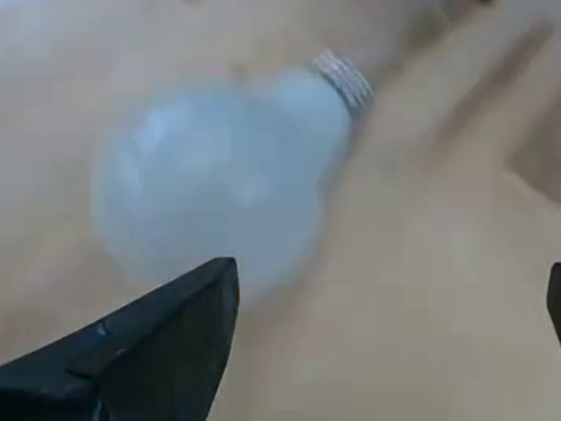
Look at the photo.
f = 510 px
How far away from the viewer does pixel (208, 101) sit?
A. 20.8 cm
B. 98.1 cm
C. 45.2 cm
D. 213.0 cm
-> A
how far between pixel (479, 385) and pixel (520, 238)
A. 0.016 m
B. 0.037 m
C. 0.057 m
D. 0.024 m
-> C
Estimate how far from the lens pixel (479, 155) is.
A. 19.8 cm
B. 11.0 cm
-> A
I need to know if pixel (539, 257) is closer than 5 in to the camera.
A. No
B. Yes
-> A
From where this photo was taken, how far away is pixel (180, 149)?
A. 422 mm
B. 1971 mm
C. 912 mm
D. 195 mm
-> D
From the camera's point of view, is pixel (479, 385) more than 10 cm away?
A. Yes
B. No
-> A
